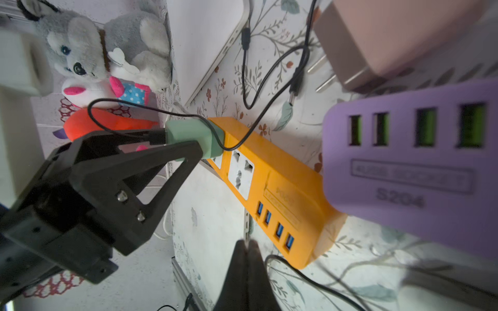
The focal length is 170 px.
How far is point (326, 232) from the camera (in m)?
0.100
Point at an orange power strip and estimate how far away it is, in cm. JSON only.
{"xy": [286, 203], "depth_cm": 11.3}
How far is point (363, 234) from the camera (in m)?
0.105
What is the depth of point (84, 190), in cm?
9.7
